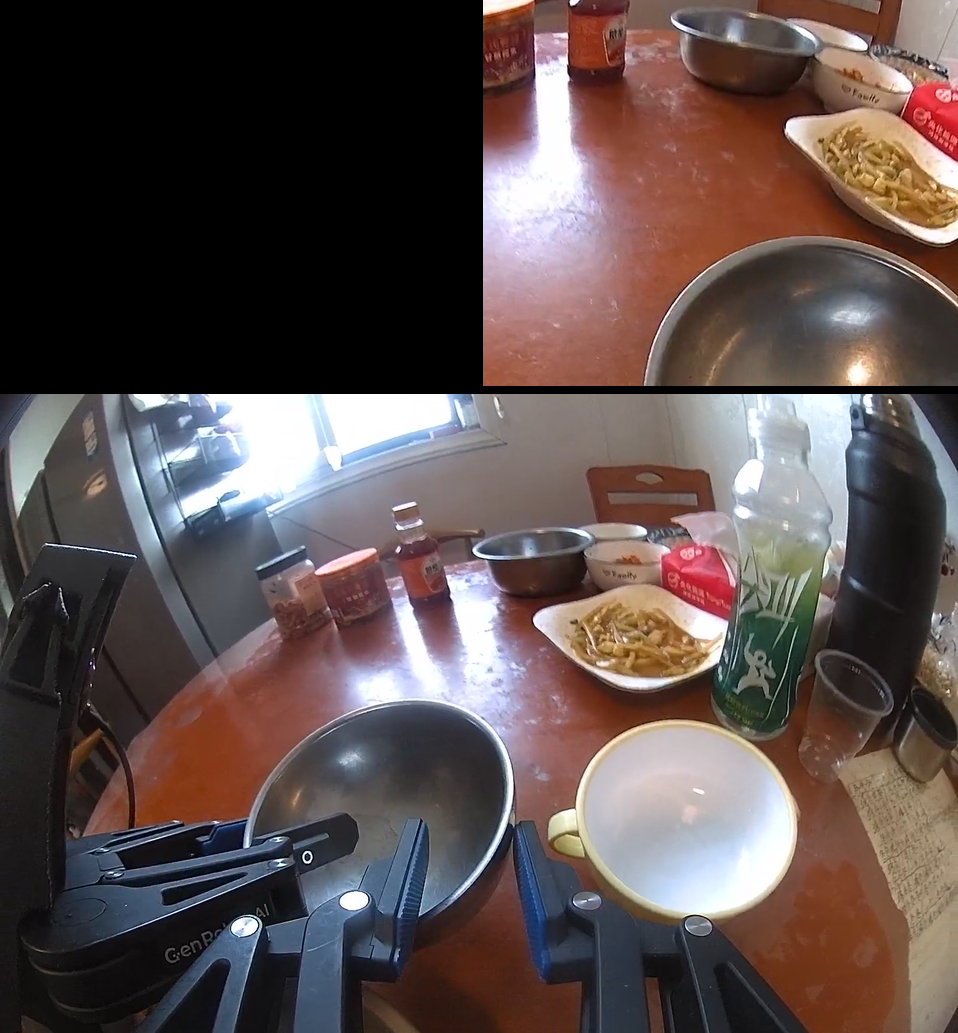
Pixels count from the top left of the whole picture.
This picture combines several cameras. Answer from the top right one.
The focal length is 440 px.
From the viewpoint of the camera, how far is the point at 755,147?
1.232ft

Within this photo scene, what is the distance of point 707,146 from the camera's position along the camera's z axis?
1.192 ft

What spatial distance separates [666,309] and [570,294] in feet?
0.176

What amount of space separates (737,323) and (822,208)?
0.203 metres

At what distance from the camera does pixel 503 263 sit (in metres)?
0.233

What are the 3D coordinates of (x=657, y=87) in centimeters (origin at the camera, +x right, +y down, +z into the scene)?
(-6.5, -11.3, 44.7)

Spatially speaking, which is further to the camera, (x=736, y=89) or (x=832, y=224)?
(x=736, y=89)

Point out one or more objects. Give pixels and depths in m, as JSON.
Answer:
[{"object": "steel bowl", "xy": [834, 367], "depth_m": 0.138}]

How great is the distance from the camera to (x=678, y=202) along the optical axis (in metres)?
0.298

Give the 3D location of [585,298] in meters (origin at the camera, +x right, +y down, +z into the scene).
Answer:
(-0.073, 0.054, 0.222)

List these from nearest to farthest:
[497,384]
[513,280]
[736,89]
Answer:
1. [497,384]
2. [513,280]
3. [736,89]

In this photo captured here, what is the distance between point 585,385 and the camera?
0.181 m

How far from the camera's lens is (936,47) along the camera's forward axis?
1.009 m

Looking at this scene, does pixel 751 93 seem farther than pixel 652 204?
Yes

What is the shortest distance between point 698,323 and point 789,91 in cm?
41.0

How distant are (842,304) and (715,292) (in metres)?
0.048

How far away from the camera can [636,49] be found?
1.774 ft

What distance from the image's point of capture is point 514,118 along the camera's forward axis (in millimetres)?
369
